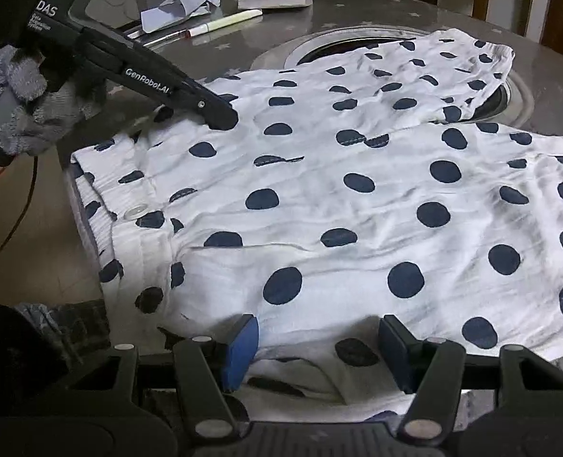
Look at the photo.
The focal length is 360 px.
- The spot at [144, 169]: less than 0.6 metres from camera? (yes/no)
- yes
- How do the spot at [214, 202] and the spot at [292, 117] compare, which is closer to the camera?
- the spot at [214, 202]
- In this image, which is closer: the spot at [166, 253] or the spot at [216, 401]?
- the spot at [216, 401]
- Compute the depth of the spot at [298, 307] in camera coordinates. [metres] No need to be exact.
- approximately 0.17 metres
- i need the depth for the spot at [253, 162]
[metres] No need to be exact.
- approximately 0.25 metres
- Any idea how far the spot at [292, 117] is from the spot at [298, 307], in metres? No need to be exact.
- approximately 0.17 metres
